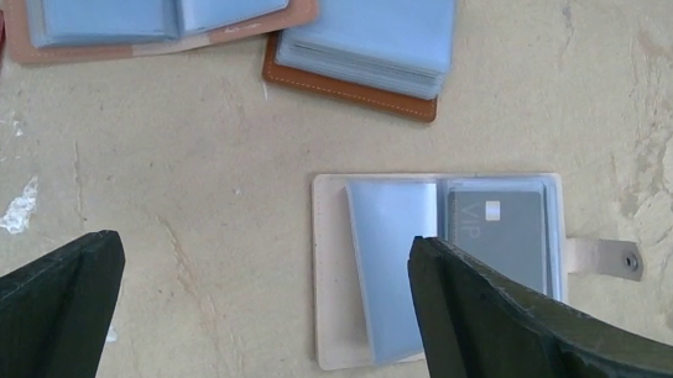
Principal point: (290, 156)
Q: How is the dark grey card positioned relative to the gripper's fingertips? Answer with x, y, z in inches, where the camera axes are x right, y down, z forward.
A: (4.9, 0.4, 6.0)
